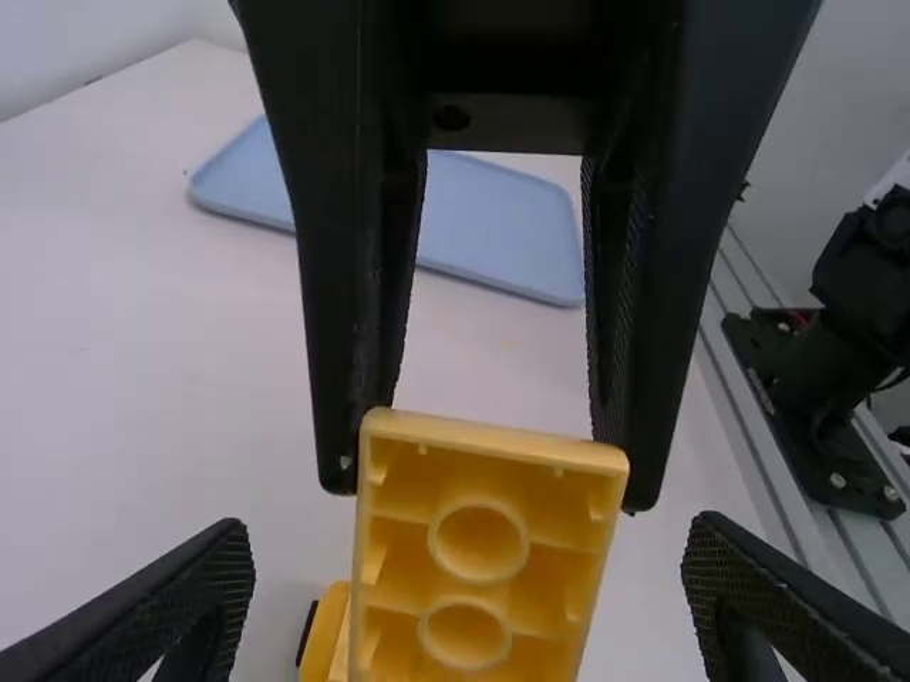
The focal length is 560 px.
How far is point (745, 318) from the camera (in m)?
0.525
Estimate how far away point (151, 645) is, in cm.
6.6
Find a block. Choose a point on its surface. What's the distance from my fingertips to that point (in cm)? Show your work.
Where the fingertips would meet: pixel (470, 547), depth ≈ 9.5 cm
Block: pixel (479, 546), depth ≈ 7.2 cm
Forward = object depth - fingertip depth = 7.2 - 9.5 = -2.3 cm
Right of the fingertips ≈ 0.1 cm
Down from the fingertips ≈ -0.8 cm
Total distance = sqrt(forward^2 + right^2 + down^2) = sqrt((-2.3)^2 + 0.1^2 + (-0.8)^2) = 2.4 cm
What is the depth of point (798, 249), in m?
0.953
